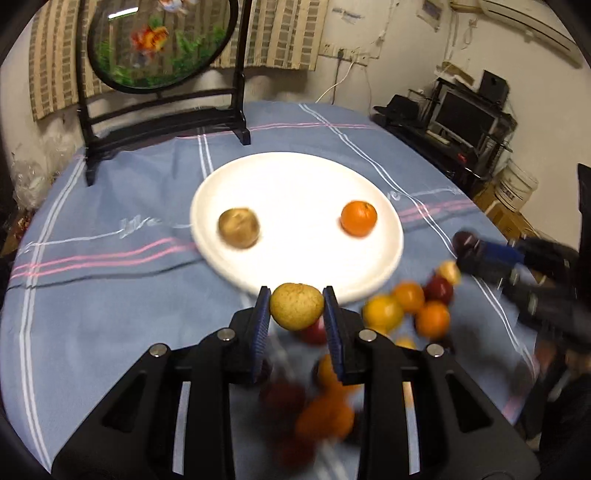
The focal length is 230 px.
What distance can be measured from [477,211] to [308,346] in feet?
1.576

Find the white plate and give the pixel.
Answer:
(296, 185)

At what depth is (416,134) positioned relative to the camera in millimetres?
1051

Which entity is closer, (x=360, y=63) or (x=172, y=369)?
(x=172, y=369)

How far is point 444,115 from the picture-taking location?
116.7cm

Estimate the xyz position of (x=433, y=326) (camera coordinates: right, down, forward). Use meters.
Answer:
(0.138, 0.093, 0.184)

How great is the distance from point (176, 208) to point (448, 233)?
0.422 meters

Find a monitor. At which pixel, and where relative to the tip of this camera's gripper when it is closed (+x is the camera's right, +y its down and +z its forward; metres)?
(462, 115), offset (1.109, -0.826, 0.916)

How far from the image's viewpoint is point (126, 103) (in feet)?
2.318

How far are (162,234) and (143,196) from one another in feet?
0.331

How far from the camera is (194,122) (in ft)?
1.329

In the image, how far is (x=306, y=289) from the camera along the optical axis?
112 mm

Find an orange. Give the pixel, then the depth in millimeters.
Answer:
(358, 218), 259 millimeters

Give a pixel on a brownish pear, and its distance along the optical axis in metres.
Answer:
[239, 228], 0.222 metres

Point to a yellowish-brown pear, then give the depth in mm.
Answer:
[296,305], 107 mm

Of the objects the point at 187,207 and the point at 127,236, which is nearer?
the point at 127,236

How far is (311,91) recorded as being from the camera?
1.064m

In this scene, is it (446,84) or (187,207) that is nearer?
(187,207)

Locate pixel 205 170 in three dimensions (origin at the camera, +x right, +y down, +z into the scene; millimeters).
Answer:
(-151, -108, 350)

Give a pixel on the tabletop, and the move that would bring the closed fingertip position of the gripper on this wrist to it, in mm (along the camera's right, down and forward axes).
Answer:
(111, 295), offset (-192, 30, 43)

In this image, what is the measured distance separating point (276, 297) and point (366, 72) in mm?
1457

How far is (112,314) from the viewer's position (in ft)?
0.529

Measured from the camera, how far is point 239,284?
18.1cm
